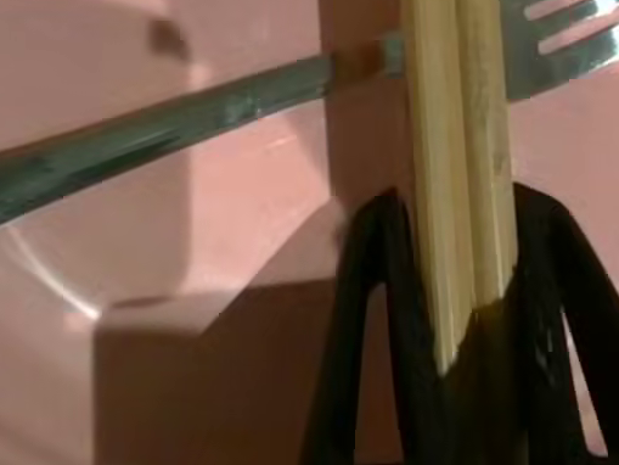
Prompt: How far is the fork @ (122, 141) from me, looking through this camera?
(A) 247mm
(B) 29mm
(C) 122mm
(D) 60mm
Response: C

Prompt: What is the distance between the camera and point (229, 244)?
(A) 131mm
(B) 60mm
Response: A

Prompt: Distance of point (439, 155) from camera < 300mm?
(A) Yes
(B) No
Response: A

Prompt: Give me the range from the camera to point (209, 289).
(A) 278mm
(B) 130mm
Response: B

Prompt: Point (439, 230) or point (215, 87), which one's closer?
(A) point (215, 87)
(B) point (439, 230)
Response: B

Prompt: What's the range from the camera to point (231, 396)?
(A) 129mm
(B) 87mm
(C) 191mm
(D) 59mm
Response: A

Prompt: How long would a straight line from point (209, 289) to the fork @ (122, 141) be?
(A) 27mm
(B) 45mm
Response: A

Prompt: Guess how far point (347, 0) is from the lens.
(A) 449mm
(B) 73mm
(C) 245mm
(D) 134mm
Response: D

